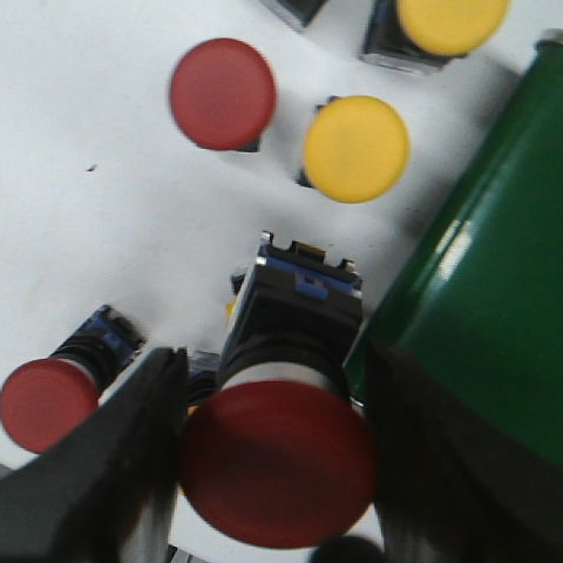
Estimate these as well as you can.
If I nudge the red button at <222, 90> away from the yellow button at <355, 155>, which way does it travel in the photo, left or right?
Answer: Left
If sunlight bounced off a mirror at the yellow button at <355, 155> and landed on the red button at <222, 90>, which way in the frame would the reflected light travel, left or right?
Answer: Left
